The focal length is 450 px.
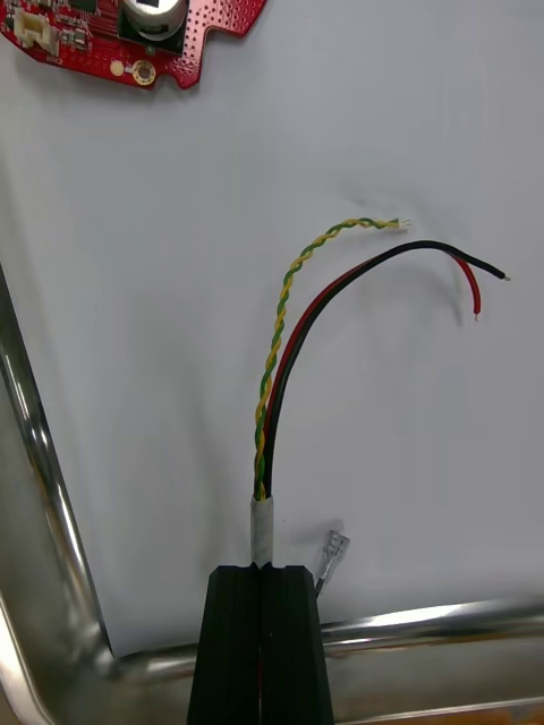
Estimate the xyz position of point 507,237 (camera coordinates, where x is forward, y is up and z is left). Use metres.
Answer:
(0.139, 0.039, -0.077)

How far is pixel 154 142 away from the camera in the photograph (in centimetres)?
13.0

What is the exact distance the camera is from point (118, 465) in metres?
0.158

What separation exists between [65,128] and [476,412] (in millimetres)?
159

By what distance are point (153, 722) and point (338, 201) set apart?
0.195 metres

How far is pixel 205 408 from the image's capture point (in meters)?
0.152

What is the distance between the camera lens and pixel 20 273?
5.49 inches

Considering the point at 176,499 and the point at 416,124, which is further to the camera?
the point at 176,499

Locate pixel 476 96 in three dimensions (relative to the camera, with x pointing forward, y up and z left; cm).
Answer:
(12.8, 7.7, -6.2)

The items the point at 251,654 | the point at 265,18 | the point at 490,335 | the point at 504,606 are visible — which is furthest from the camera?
the point at 504,606

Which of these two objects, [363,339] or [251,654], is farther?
[363,339]

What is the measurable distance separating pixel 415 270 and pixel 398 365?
3.1 centimetres

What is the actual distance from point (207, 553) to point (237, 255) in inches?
4.33

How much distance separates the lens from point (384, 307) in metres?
0.144

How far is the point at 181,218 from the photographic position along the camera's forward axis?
13.6 cm

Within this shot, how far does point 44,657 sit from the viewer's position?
15.4 centimetres

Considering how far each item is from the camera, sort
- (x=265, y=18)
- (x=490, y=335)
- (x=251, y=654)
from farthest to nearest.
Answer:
(x=490, y=335) → (x=265, y=18) → (x=251, y=654)

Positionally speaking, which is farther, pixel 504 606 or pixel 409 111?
pixel 504 606

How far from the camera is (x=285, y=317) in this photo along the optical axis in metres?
0.144

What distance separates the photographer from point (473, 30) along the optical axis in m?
0.124

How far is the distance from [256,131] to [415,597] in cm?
17.8

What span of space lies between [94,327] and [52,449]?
47 mm

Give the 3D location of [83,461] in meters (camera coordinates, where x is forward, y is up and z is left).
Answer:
(0.157, -0.035, 0.063)
